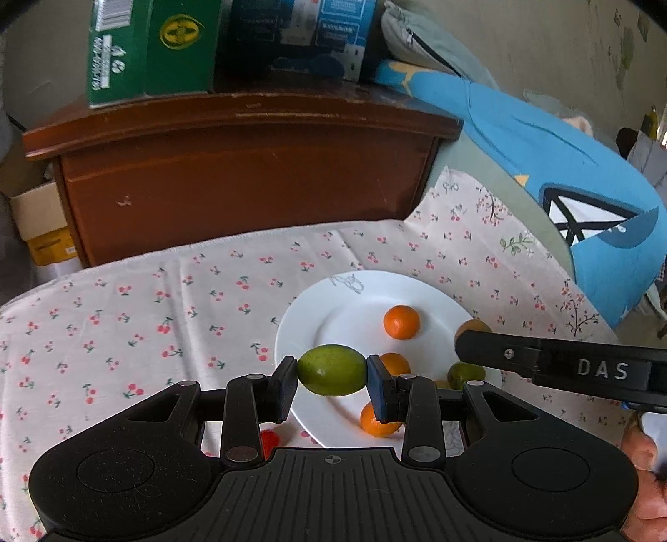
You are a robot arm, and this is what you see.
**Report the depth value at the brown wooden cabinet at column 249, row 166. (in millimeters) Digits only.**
288

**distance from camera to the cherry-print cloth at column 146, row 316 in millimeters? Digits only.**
243

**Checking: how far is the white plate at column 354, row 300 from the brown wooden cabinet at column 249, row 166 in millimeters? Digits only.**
170

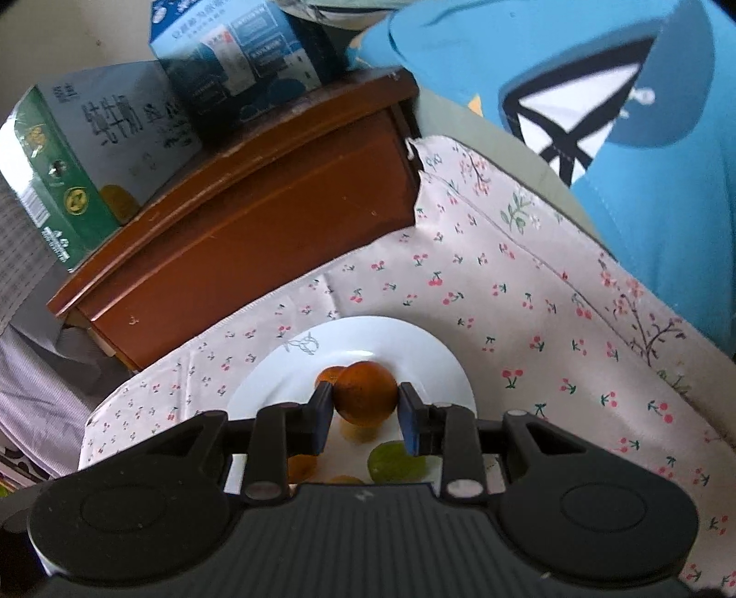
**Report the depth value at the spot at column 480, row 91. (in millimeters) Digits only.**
169

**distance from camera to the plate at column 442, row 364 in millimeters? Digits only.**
225

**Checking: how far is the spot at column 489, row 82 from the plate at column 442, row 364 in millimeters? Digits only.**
182

